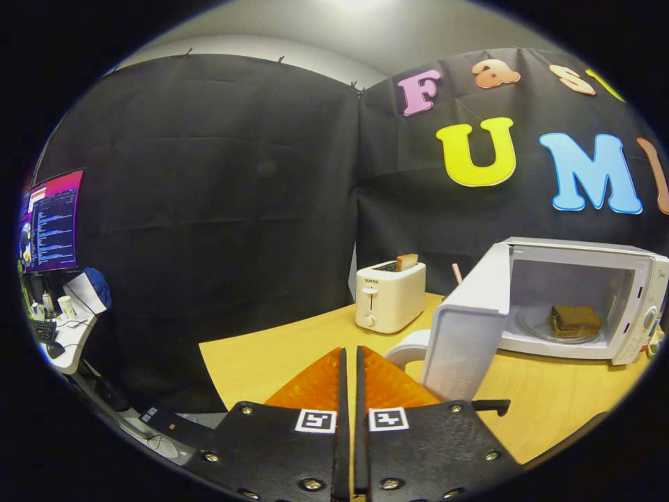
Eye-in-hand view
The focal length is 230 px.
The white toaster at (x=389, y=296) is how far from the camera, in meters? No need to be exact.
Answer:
Around 0.48 meters
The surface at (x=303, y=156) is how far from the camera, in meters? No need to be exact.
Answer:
Around 0.93 meters
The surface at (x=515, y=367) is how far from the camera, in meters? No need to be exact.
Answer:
Around 0.26 meters
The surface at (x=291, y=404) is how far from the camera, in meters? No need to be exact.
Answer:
Around 0.08 meters
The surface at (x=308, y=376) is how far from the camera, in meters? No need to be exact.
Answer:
Around 0.10 meters
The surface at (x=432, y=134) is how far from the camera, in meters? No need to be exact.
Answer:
Around 0.75 meters
